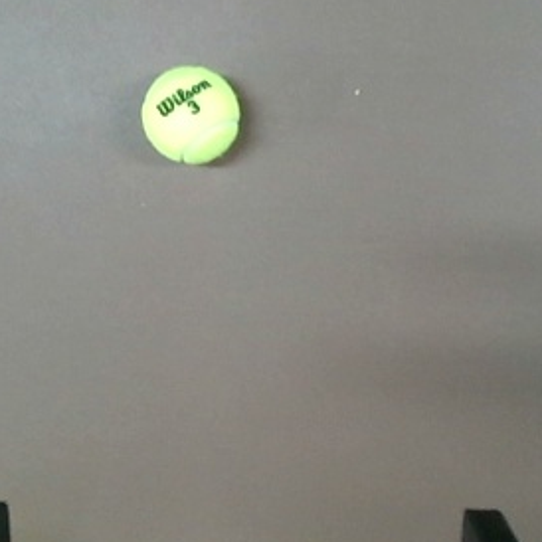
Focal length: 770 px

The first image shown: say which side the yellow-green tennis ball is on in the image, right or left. Left.
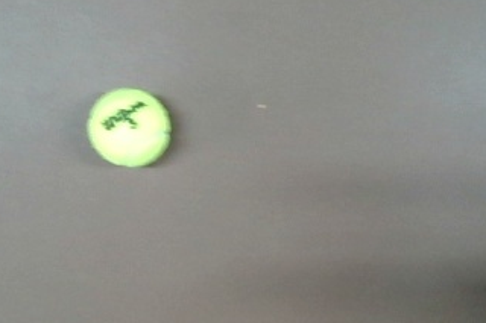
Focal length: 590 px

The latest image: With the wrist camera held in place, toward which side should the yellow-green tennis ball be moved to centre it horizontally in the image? Right.
